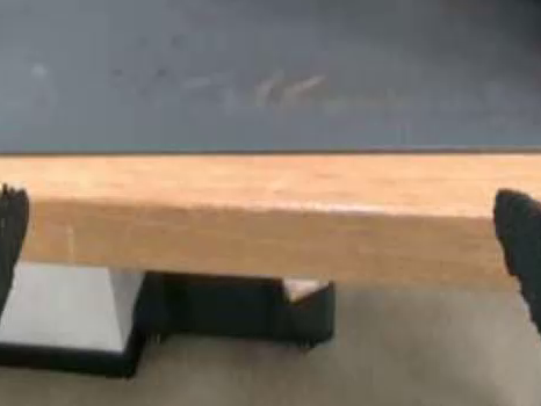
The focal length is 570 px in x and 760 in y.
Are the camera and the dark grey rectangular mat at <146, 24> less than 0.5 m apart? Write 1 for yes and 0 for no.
1
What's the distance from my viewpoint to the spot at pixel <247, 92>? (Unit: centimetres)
Close to 26.5 cm.
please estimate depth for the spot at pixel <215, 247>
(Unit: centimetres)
Roughly 21.0 cm from the viewpoint.
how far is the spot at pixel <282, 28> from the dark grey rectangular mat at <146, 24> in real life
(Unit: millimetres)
Straight line: 86 mm.
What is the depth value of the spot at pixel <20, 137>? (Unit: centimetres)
24.8 cm or so.
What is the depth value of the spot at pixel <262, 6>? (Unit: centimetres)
Roughly 34.7 cm.
